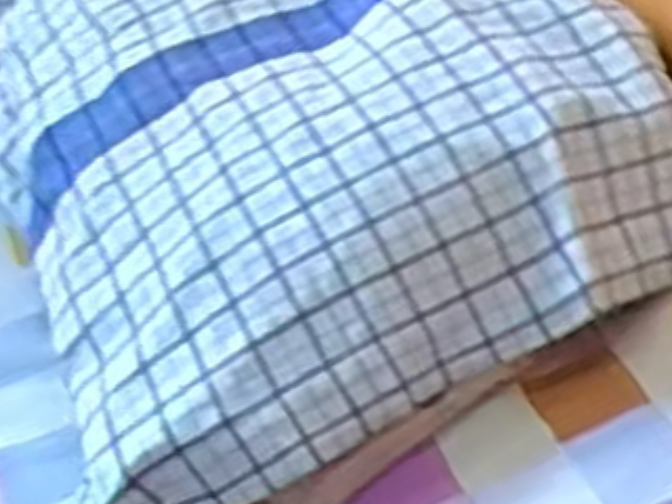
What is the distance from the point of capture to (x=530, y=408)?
0.698m

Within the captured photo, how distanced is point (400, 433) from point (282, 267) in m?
0.098

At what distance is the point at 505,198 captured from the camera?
27.73 inches

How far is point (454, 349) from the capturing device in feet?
2.270

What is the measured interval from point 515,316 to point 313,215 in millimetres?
110

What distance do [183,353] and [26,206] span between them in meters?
0.229

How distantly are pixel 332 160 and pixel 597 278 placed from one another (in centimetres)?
14.5

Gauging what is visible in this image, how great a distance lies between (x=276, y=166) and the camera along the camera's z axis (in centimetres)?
73.0

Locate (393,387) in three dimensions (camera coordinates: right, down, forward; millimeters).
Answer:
(28, 64, 682)

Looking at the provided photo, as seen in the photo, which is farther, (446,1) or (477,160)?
(446,1)

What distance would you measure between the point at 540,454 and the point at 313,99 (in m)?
0.223

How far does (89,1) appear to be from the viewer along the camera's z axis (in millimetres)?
924

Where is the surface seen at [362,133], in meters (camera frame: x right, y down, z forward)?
(0.013, -0.060, 0.729)

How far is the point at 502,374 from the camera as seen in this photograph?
0.706 m

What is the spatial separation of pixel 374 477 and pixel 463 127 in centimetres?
17.9

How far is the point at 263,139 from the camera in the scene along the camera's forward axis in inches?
29.46

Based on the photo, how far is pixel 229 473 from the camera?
2.211 ft

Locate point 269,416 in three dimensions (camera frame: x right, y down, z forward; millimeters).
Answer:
(-30, 76, 671)

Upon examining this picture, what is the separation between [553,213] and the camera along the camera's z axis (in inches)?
27.74

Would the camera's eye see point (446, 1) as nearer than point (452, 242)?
No
